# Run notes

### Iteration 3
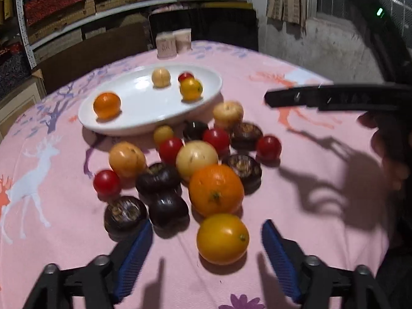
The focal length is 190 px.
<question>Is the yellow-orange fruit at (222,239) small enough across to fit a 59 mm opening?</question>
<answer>yes</answer>

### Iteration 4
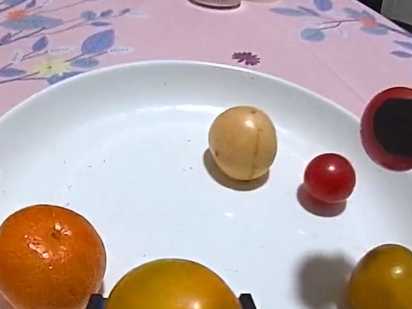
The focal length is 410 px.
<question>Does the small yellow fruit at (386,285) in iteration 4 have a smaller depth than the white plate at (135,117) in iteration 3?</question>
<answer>yes</answer>
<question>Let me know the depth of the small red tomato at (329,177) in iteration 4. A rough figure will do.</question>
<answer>208 mm</answer>
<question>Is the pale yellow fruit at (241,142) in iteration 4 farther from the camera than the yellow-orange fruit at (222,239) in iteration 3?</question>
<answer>yes</answer>
